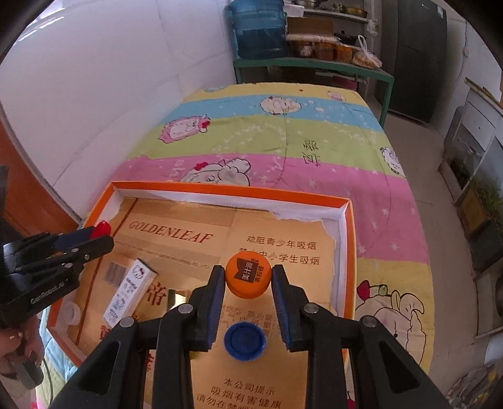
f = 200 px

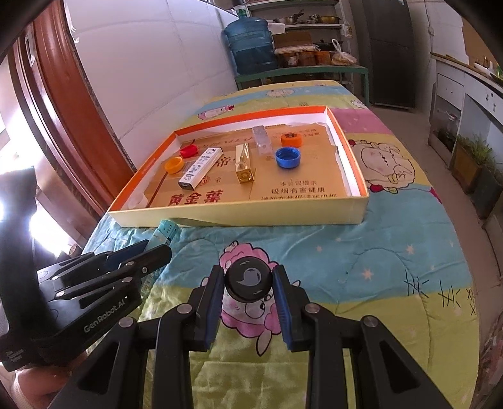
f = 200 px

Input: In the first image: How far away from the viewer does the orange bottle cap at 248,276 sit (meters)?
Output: Approx. 0.111 m
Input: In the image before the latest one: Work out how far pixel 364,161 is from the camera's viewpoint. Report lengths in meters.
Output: Approx. 0.245 m
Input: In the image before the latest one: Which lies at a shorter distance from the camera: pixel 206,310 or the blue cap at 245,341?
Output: Pixel 206,310
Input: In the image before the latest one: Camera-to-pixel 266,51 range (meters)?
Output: Approx. 0.760 m
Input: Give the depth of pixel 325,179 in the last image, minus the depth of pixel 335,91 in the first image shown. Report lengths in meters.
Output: -0.235 m
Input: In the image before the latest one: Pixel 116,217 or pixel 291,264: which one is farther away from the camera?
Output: Pixel 116,217
